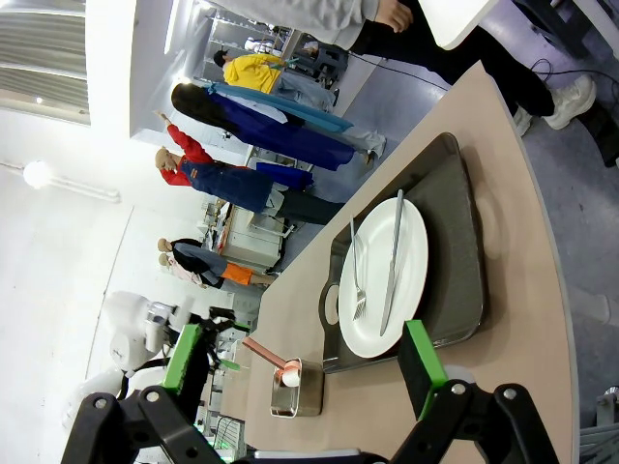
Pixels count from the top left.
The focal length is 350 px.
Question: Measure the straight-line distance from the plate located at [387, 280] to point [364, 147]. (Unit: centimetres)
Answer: It's about 220.9cm.

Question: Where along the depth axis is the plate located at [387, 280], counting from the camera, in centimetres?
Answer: The depth is 53.6cm.

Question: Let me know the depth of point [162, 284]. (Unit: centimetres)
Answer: About 536.2cm.

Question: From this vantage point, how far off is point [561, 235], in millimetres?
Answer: That's 1053mm.

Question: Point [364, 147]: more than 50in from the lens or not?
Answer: yes

